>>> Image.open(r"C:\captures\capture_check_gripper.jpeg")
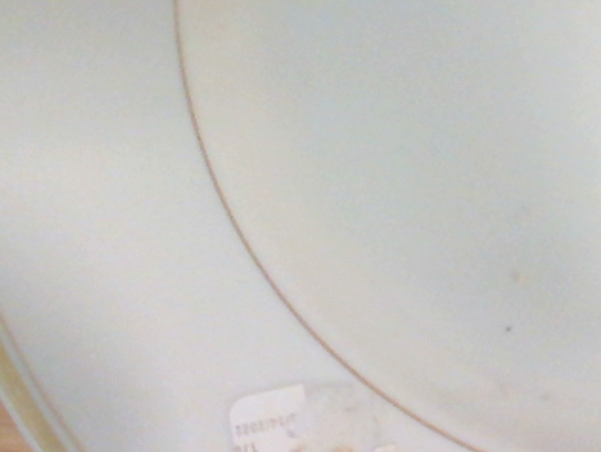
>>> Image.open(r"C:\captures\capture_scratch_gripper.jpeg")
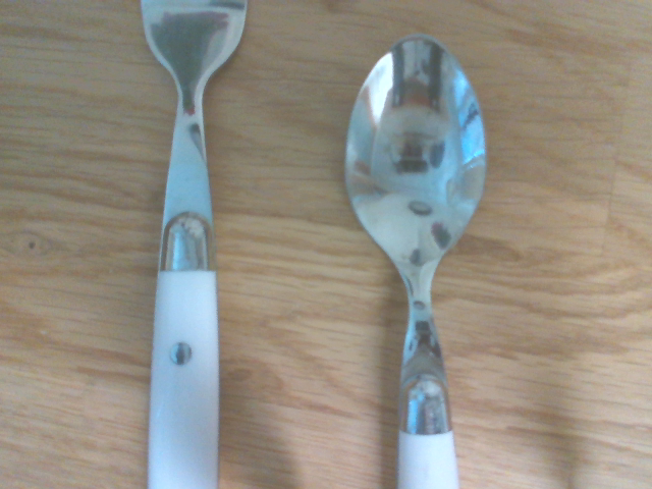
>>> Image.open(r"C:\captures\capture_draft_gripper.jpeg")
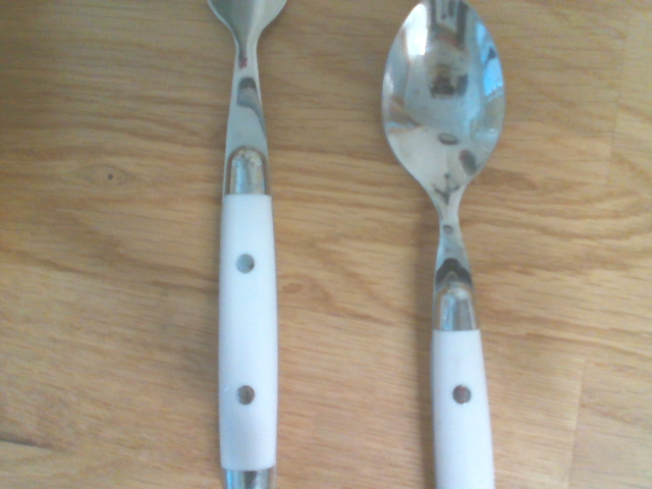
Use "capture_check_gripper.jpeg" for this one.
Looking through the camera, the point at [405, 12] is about 19.6 cm away.
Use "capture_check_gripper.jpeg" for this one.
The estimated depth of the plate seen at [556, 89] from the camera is 19.6 cm.
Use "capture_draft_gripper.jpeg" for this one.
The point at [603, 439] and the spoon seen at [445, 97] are 10.7 cm apart.
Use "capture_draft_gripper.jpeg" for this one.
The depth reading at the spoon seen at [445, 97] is 16.7 cm.
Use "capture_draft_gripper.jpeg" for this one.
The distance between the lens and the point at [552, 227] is 18.2 cm.
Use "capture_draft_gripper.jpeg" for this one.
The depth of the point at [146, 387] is 17.9 cm.
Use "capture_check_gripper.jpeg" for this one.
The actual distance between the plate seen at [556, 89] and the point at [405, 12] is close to 3.0 cm.
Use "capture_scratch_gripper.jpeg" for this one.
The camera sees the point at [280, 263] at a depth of 15.9 cm.
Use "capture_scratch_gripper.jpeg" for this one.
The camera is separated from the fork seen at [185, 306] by 14.5 cm.
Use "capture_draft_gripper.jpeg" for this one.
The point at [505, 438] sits 17.8 cm from the camera.
